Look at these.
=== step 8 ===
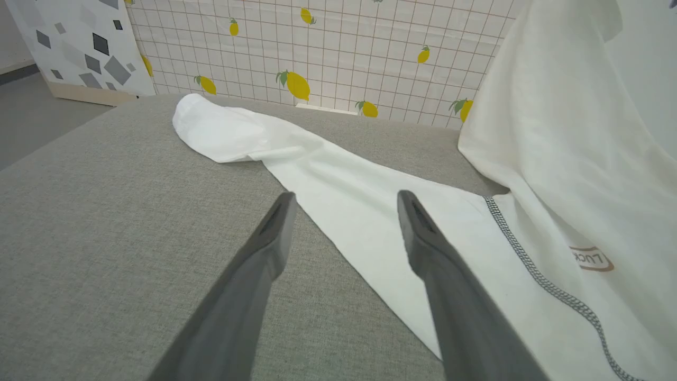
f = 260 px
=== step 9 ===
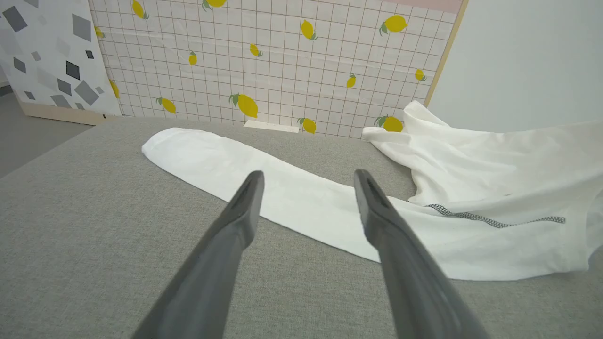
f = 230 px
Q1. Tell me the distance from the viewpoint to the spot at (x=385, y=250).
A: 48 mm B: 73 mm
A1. B

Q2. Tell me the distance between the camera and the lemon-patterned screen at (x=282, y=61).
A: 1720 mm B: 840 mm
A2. B

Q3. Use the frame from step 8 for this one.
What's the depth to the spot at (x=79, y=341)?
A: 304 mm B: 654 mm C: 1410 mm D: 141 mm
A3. D

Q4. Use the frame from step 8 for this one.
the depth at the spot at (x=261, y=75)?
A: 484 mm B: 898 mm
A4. B

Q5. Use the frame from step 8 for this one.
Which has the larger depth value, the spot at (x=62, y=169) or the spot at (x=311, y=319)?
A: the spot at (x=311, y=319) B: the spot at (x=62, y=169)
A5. B

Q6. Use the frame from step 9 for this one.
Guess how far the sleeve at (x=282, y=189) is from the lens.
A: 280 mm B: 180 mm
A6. A

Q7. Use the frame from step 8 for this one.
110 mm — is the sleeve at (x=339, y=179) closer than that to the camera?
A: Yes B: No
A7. B

